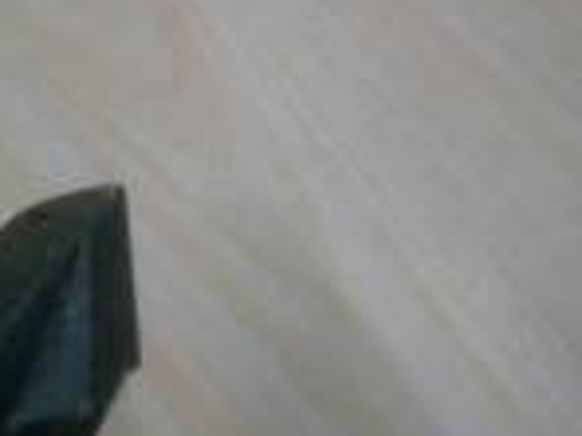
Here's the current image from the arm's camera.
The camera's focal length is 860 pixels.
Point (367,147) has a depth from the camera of 14 cm.
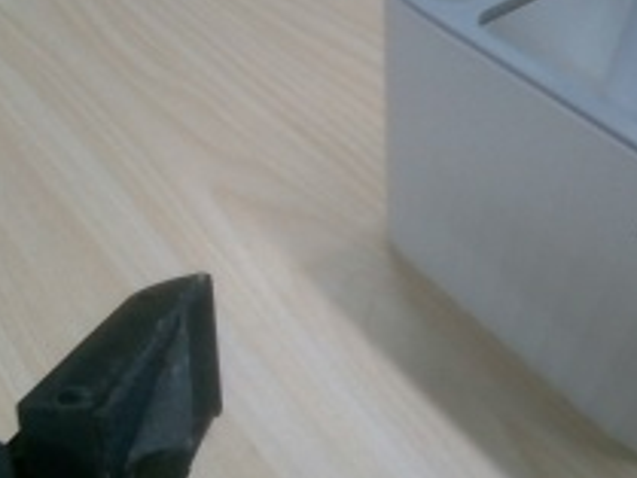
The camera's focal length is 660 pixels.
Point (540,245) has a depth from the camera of 18 cm.
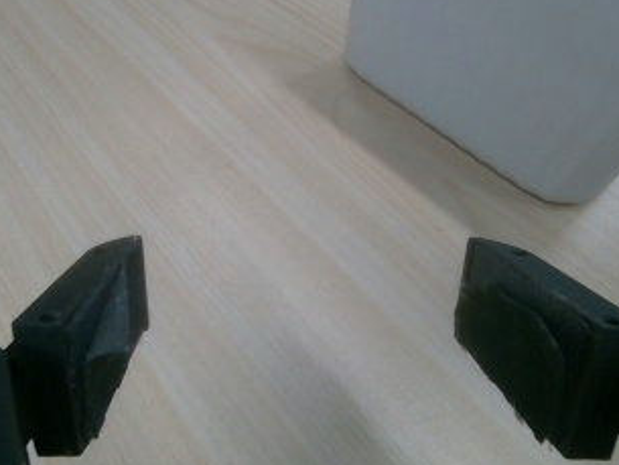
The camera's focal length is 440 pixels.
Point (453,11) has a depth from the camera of 18 cm.
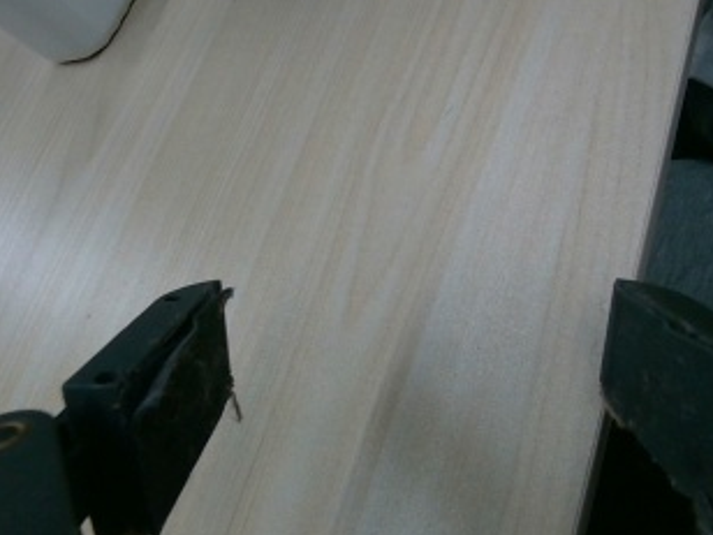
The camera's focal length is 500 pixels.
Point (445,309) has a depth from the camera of 13 cm.
